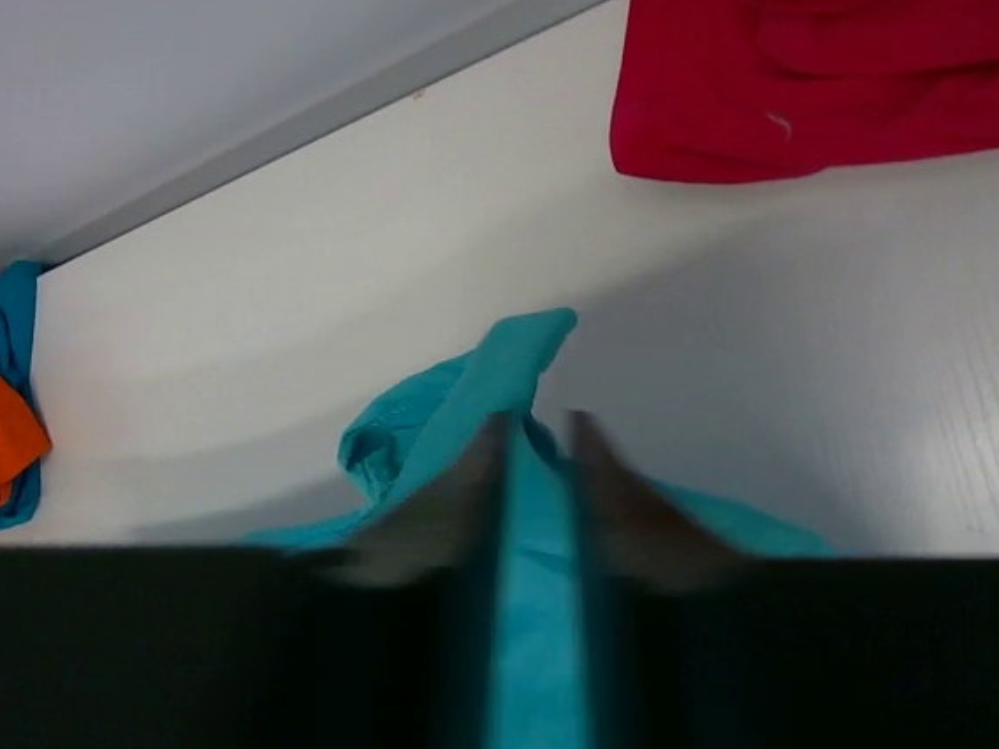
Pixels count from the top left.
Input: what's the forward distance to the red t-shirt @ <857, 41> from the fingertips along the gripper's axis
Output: 19.0 centimetres.
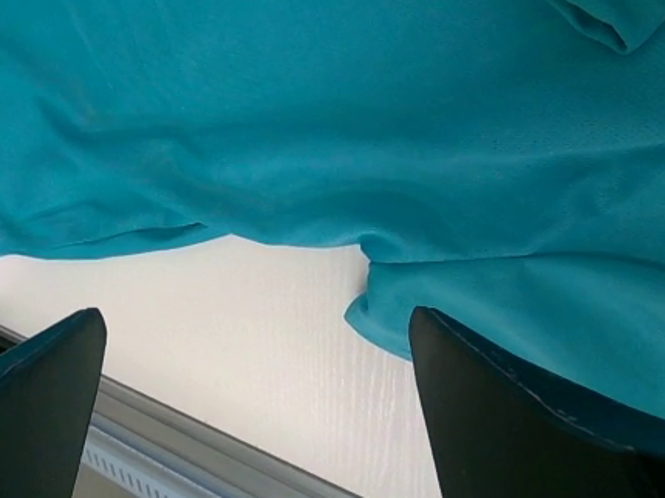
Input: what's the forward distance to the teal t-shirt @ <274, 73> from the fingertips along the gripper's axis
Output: 14.9 centimetres.
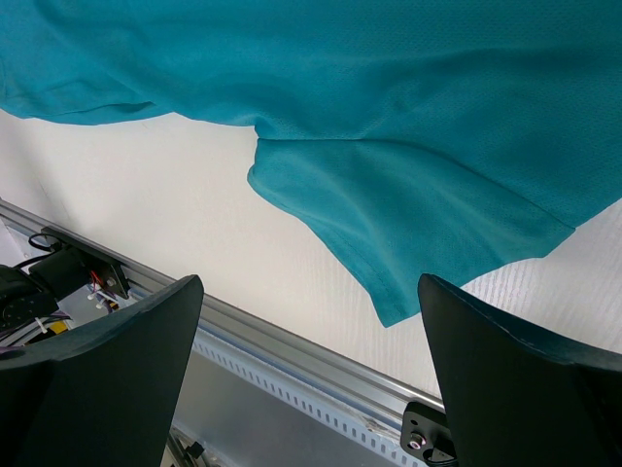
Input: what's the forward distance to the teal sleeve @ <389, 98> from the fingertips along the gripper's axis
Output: 9.2 centimetres.
